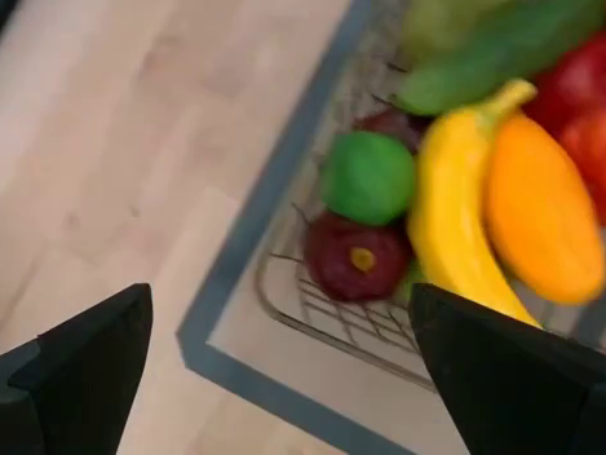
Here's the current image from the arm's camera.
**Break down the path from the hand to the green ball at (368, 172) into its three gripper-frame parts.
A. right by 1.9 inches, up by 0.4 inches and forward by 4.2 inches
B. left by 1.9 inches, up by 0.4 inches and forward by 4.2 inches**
A

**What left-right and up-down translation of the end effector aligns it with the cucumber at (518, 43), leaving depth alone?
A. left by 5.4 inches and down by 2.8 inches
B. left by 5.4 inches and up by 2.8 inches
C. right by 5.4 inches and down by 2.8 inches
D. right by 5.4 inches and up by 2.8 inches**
D

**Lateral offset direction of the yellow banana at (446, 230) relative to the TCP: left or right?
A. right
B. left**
A

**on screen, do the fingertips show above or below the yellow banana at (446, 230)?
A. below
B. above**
A

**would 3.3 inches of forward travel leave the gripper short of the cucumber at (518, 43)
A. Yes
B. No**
A

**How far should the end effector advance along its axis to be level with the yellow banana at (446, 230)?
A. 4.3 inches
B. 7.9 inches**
A

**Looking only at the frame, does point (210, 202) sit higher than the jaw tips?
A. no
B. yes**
B

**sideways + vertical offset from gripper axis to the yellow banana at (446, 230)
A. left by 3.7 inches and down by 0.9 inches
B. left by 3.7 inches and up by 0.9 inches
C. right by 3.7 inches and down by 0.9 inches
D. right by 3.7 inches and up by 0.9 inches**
C

